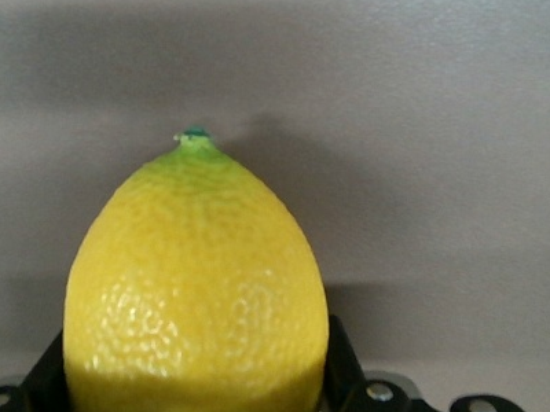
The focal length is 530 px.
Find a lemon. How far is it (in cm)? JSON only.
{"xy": [195, 326], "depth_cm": 10.4}
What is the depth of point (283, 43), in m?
0.143
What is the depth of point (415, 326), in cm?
16.0
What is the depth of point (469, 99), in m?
0.143
